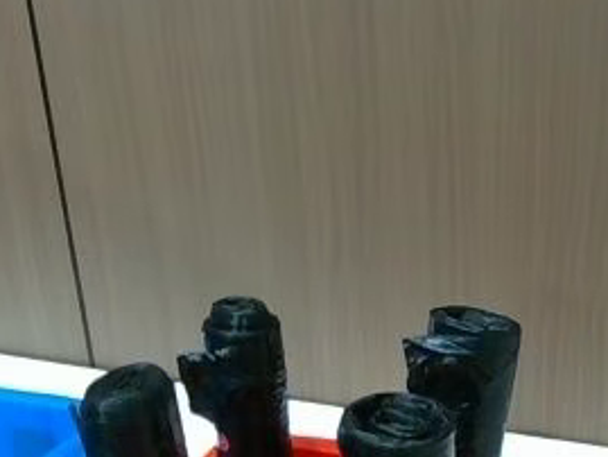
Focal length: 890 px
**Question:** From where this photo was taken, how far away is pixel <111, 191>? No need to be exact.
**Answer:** 0.73 m

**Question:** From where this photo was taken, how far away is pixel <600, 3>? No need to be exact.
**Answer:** 0.53 m

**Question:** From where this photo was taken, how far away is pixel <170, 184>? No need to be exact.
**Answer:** 0.71 m

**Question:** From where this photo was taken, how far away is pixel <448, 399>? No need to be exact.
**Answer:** 0.42 m

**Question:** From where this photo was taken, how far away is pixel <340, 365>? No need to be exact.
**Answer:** 0.69 m

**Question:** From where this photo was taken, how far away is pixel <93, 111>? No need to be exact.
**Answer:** 0.72 m

